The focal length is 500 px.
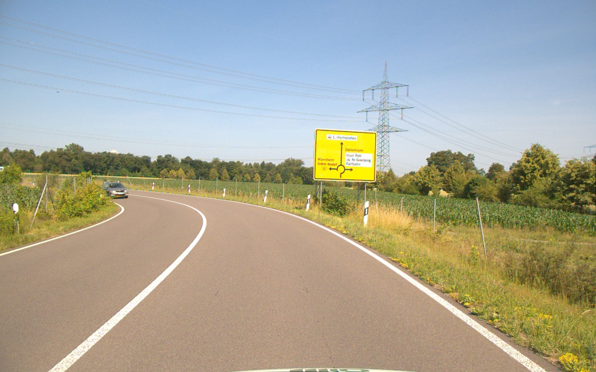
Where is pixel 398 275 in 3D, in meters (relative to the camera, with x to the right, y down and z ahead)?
(1.65, 1.53, 8.69)

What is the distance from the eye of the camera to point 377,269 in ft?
30.4

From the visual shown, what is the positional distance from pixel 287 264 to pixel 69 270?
405 cm

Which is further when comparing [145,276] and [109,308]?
[145,276]

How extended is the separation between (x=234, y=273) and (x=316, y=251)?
323cm

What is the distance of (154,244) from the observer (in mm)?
13220

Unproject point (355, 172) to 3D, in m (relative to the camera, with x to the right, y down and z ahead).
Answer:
(2.88, -0.56, 27.23)

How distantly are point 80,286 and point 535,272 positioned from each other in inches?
309

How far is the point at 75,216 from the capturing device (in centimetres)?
2261

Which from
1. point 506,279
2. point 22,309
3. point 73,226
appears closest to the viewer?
point 22,309

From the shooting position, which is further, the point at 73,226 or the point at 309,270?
the point at 73,226

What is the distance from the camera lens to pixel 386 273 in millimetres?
8816

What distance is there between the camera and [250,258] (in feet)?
34.8

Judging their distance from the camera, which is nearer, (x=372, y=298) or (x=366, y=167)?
(x=372, y=298)

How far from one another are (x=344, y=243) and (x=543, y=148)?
179 feet

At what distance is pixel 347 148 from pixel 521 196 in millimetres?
39568

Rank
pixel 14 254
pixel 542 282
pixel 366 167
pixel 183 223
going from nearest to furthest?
1. pixel 542 282
2. pixel 14 254
3. pixel 183 223
4. pixel 366 167

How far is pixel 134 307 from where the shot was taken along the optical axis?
20.6ft

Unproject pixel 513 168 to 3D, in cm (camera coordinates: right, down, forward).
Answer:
(2585, -173, 6146)

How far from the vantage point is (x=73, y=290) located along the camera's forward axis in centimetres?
729

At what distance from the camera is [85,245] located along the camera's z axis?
13.1m

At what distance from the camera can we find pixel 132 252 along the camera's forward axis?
1163 centimetres

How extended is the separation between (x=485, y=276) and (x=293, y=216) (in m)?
15.0
